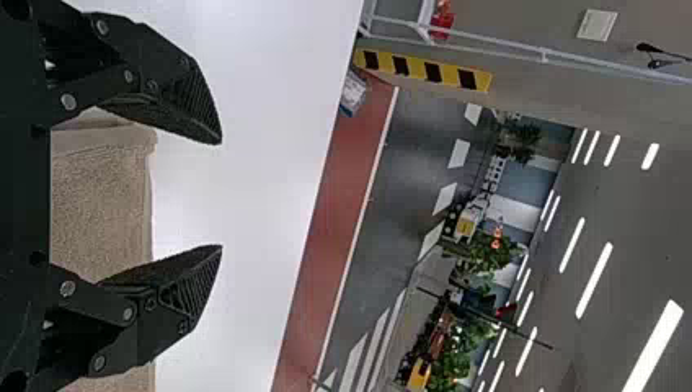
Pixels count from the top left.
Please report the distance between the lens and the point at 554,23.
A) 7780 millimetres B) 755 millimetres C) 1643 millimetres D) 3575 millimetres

C

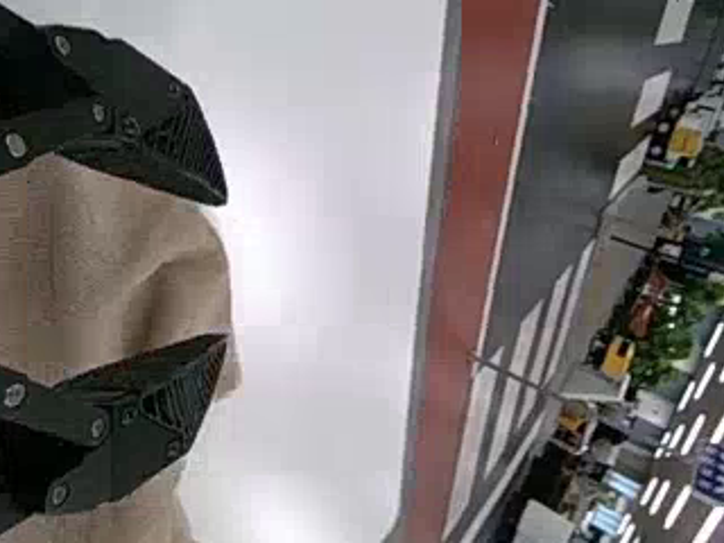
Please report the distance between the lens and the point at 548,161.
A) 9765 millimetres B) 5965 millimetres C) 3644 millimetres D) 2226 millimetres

C

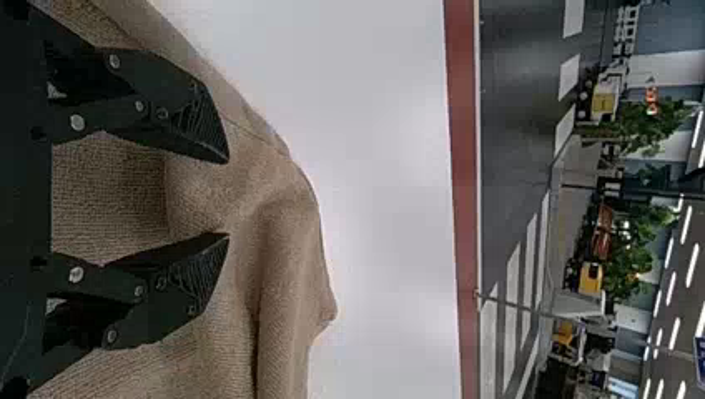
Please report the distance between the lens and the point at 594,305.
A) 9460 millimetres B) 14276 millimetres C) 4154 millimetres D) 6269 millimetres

D

